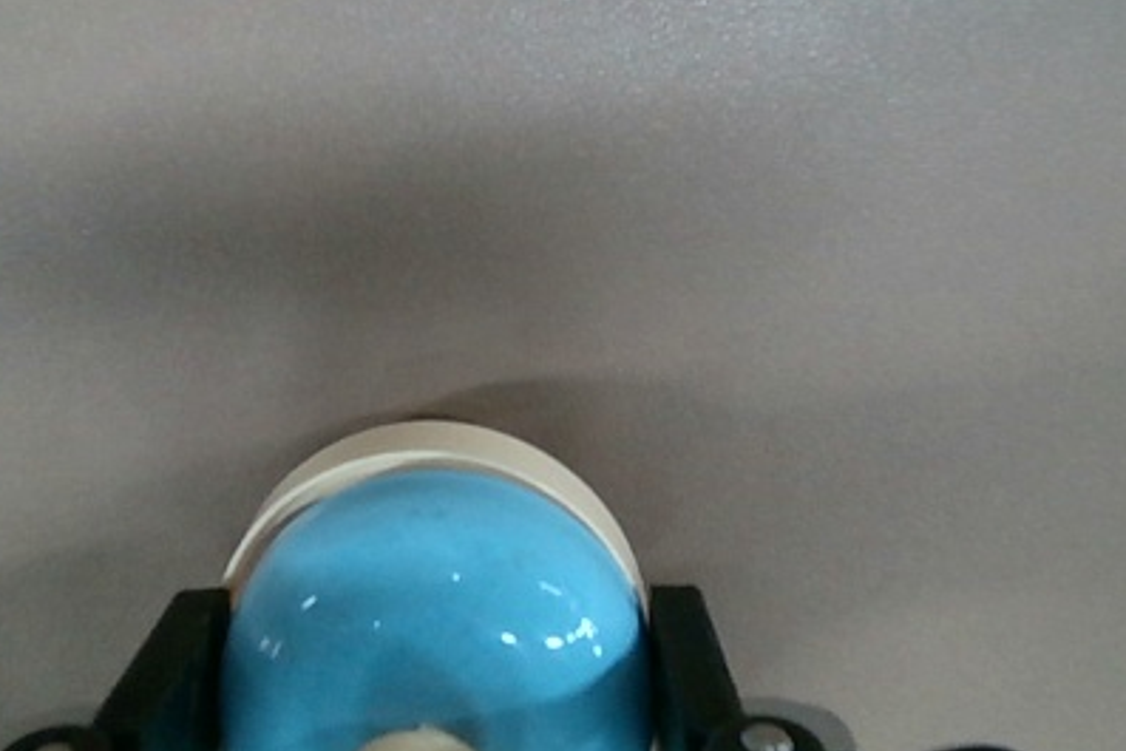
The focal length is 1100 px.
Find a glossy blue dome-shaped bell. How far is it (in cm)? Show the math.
Position in the image: (435, 656)
Edges: (225, 667), (648, 667)
Size in the image = 648 − 225 = 423 px
True size ≈ 5.4 cm
Depth = focal length × true size ÷ size in the image = 1100 × 5.4 ÷ 423 = 14.0 cm
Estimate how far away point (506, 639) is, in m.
0.131
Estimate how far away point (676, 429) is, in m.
0.177
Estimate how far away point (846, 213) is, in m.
0.172
